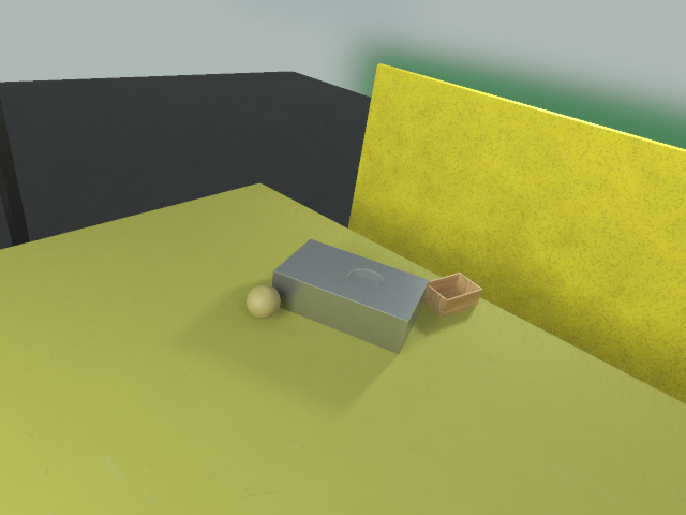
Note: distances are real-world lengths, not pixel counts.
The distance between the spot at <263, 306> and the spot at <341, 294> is 9.1 centimeters.
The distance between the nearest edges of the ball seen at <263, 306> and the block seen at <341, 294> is 0.5 centimeters.
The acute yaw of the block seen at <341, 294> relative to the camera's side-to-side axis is 23 degrees.
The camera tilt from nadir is 60 degrees.
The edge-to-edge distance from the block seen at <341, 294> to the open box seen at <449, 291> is 1.6 centimeters.
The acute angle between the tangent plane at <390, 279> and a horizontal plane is 0 degrees.
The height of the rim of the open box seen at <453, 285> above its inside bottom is 2.5 centimeters.
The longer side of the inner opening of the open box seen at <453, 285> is 6.6 centimeters.
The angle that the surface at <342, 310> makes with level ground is 90 degrees.
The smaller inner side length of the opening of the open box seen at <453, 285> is 4.0 centimeters.
